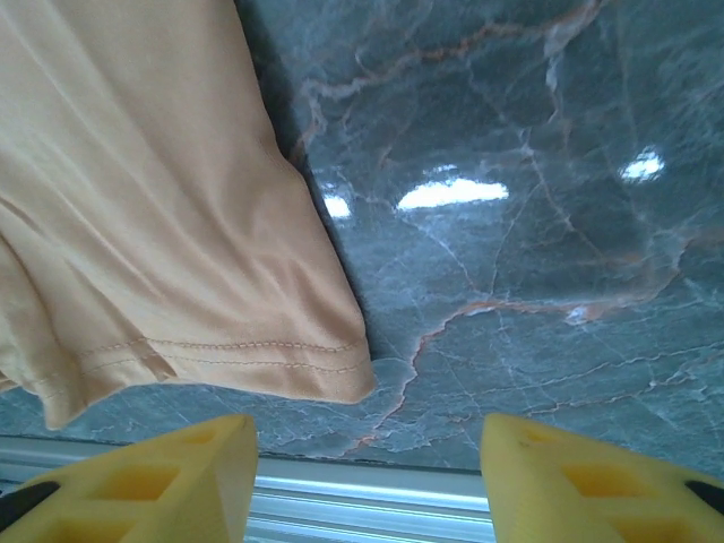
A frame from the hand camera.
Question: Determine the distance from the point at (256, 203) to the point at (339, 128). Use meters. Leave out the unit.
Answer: 0.030

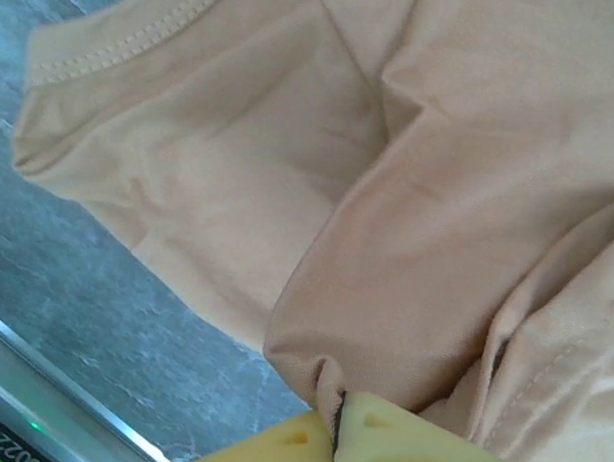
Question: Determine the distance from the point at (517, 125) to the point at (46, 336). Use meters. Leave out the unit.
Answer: 0.155

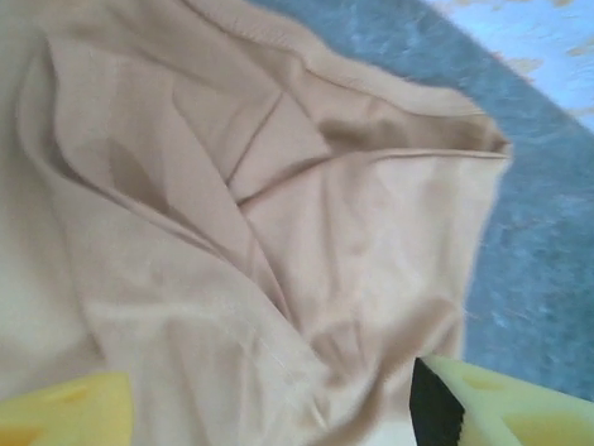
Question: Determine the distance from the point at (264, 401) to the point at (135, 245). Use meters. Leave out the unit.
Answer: 0.076

